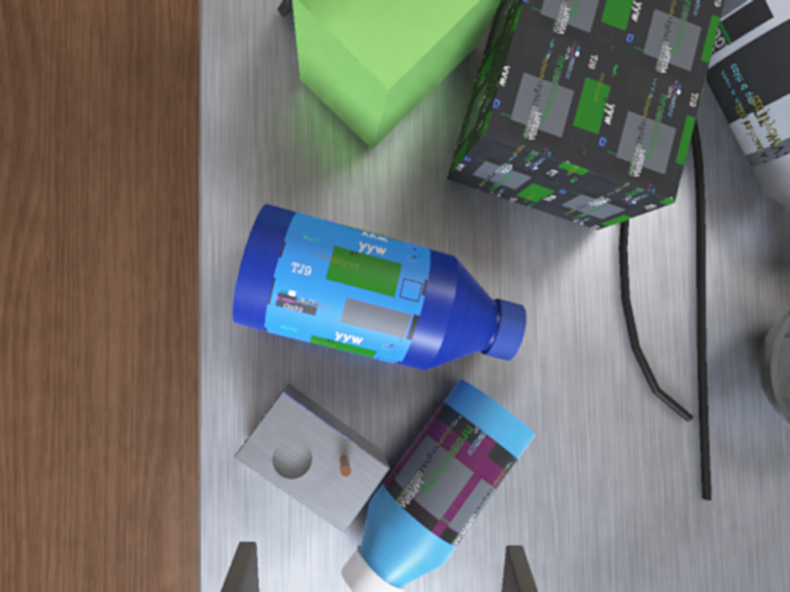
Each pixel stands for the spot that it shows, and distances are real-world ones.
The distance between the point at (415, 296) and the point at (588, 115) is 11.5 cm.
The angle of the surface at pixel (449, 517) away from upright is 78 deg.
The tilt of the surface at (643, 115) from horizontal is 0 deg.
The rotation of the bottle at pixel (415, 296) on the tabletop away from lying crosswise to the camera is 14 deg.
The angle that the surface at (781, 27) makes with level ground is 34 deg.
